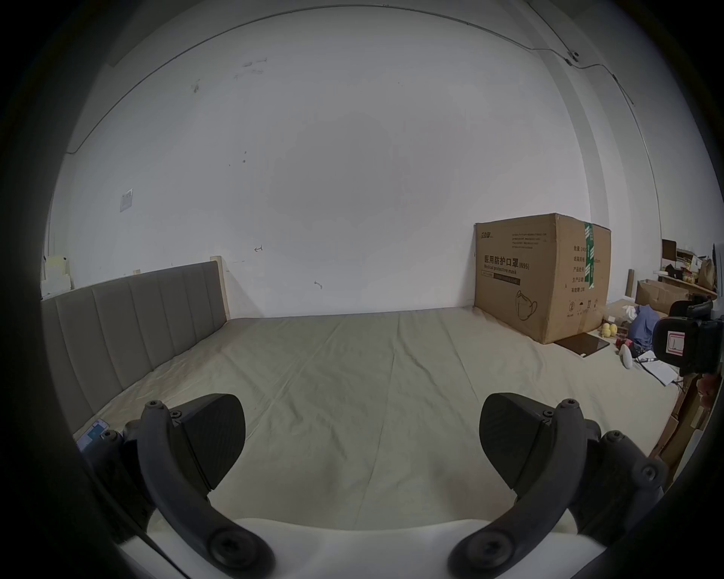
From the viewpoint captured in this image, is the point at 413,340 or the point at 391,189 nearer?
the point at 413,340

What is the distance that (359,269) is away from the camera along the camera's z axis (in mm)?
1147

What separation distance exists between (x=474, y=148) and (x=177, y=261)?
2.027 m

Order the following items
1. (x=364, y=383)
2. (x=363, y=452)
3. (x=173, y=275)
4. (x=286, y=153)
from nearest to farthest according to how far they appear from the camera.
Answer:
(x=363, y=452), (x=364, y=383), (x=173, y=275), (x=286, y=153)

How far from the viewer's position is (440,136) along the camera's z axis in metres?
1.000

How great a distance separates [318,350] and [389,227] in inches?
28.88

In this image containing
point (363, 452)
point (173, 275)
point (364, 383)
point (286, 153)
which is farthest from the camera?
point (286, 153)

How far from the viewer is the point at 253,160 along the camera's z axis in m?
0.986

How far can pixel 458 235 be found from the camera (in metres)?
1.134

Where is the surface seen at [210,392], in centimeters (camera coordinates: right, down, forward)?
(-42.1, 28.4, 45.0)

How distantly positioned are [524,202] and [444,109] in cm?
80.4

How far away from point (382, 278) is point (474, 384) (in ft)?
2.543

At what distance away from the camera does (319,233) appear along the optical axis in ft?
3.605

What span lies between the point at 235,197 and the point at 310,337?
3.001 ft

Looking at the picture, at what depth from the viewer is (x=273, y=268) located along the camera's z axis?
1.122m

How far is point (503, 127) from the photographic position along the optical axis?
3.186 feet

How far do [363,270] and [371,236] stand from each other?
0.192 meters

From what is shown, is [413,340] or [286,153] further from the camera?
[286,153]

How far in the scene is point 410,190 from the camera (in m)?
1.072

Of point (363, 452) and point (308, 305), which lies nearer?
point (363, 452)

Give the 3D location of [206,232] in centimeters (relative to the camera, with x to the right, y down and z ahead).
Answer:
(-94.9, -35.0, 104.5)

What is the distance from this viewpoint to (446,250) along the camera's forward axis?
114.9cm

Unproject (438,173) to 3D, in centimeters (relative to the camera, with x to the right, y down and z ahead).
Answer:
(43.1, -66.8, 105.4)
